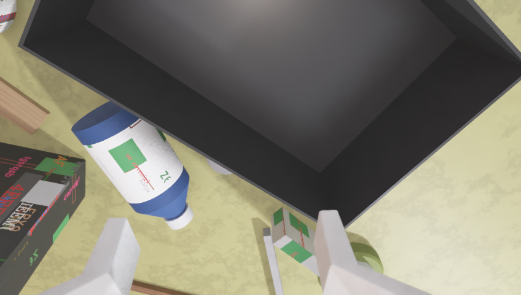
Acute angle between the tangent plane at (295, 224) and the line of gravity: 0°
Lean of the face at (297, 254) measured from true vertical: 90°
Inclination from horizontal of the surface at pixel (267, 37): 0°
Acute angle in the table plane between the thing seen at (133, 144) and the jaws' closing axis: 69°
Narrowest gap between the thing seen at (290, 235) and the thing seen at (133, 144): 4 inches
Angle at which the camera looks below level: 59°
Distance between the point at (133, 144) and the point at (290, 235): 8 inches
